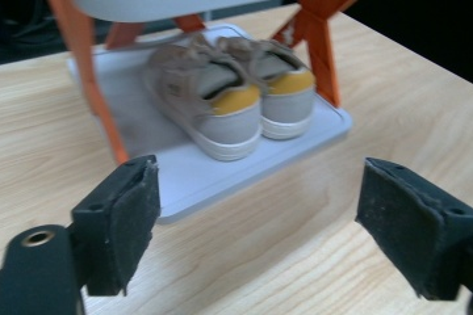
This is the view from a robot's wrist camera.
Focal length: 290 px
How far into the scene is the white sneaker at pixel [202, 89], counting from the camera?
23.8 cm
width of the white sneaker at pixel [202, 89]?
7.7 cm
